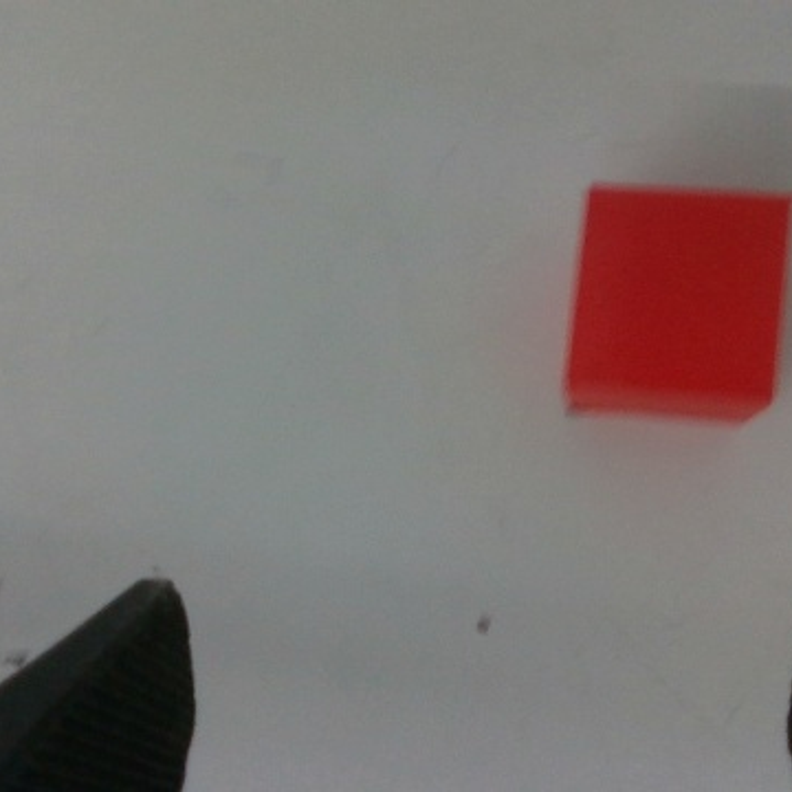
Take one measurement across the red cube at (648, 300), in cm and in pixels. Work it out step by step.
Physical size ~ 5.0 cm
Endpoints: (572, 296), (783, 309)
Apparent size = sqrt((783 - 572)**2 + (309 - 296)**2) = 211 px
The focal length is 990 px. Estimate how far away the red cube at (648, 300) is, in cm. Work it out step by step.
Depth = focal length * physical size / apparent size = 990 * 5.0 / 211 = 23.5 cm
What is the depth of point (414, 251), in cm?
30.0
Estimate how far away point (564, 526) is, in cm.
28.7
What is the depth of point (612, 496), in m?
0.286
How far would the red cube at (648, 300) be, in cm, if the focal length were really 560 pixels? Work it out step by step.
Depth = focal length * physical size / apparent size = 560 * 5.0 / 211 = 13.3 cm
